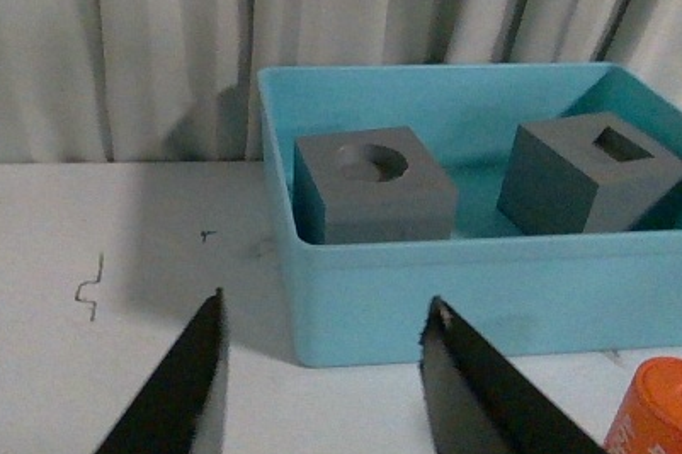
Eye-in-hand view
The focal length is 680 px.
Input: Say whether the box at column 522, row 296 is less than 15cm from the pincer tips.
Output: nope
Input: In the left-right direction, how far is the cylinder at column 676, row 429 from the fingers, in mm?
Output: Lining my fingers up with the cylinder at column 676, row 429 takes a sideways move of 177mm right.
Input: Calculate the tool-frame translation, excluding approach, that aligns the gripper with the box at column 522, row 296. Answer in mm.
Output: The alignment correction needed for the box at column 522, row 296 in the end effector's frame is 153mm right and 201mm down.
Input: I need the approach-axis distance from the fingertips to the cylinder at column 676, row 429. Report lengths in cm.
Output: Moving straight along its axis, the tool tip reaches the level of the cylinder at column 676, row 429 after 11.7cm.
